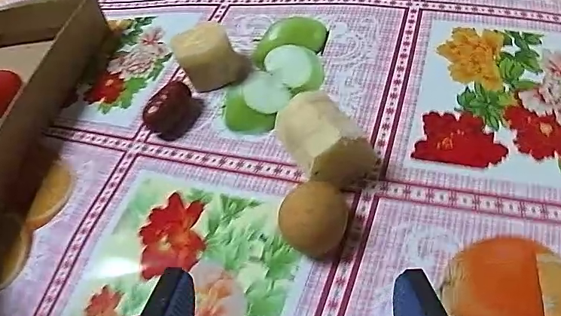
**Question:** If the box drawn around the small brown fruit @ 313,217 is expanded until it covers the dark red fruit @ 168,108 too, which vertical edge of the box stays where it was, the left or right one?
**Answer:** Right.

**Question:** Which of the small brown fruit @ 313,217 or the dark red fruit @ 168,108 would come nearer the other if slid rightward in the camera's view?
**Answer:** The dark red fruit.

